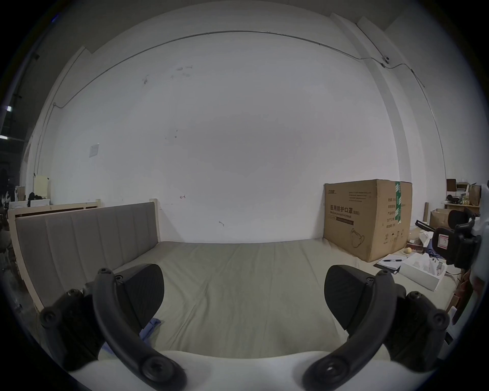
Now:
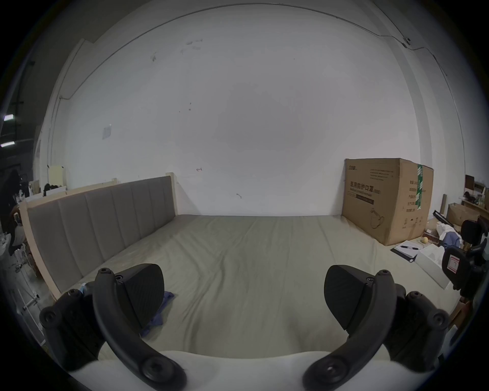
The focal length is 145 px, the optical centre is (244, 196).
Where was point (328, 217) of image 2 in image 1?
[310, 241]
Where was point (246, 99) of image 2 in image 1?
[229, 128]
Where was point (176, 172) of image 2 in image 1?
[160, 198]
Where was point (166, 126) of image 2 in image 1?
[151, 151]
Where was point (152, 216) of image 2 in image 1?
[135, 242]
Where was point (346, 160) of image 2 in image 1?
[325, 185]
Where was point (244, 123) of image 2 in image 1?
[227, 152]
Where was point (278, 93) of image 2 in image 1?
[260, 123]
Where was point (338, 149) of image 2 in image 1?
[316, 175]
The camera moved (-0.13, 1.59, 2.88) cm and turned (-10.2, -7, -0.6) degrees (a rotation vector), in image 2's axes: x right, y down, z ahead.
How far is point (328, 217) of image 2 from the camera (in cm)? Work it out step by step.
Same point in image 1: (310, 241)
Lens distortion: too large to triangulate
Estimated depth ≈ 106.4 cm
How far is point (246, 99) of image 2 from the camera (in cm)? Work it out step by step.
Same point in image 1: (229, 128)
Lens distortion: too large to triangulate
Estimated depth ≈ 102.1 cm
